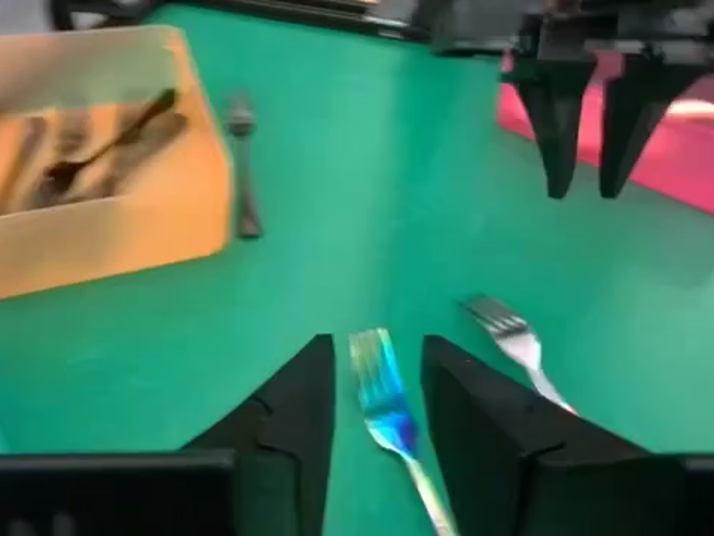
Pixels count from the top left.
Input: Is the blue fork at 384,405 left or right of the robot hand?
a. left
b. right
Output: b. right
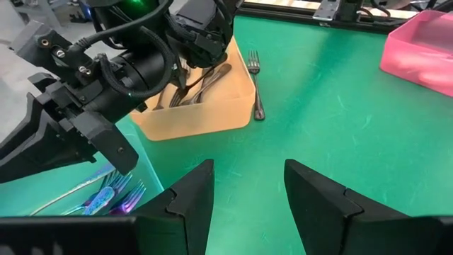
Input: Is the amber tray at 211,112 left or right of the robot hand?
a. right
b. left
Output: b. left
